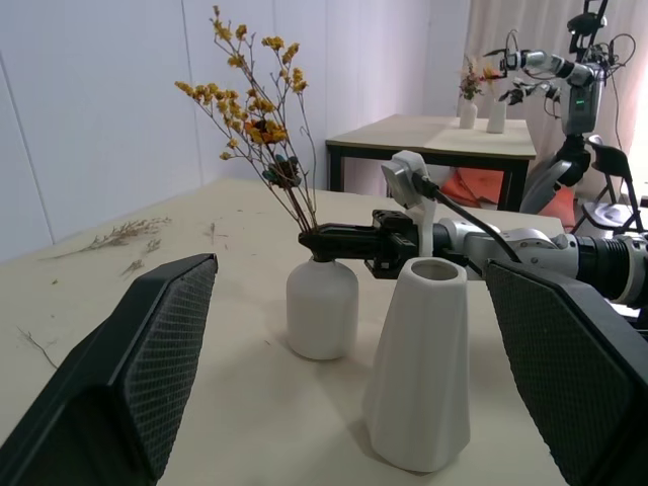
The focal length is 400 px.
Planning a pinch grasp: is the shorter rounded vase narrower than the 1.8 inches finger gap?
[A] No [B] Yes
A
